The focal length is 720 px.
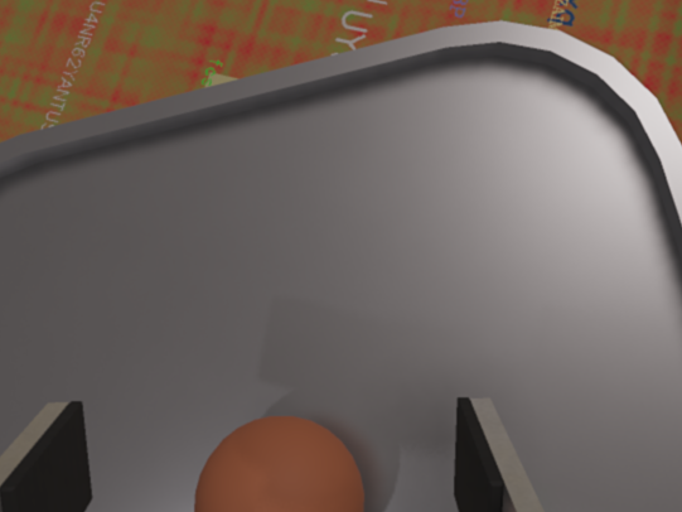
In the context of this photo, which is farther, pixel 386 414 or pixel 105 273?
pixel 105 273

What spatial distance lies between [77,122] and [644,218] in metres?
0.177

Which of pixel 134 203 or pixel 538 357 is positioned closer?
pixel 538 357

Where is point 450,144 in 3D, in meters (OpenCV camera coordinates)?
(0.034, -0.034, 0.221)

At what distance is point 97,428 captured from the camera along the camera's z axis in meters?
0.216

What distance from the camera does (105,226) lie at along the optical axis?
0.231 m

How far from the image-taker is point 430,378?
0.206 meters

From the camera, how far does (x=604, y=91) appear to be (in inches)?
8.41

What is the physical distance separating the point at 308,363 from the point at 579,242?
0.284 feet

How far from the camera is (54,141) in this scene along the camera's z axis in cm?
23.1

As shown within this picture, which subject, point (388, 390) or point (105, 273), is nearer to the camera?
point (388, 390)

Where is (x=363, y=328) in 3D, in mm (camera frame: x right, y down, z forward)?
(7, 21, 212)

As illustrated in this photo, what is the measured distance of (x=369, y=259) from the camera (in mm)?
216

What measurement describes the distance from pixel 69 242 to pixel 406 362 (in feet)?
0.374

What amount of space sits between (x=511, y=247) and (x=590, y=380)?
0.142 ft

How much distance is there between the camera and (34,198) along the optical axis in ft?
0.777

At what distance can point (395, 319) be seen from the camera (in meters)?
0.211
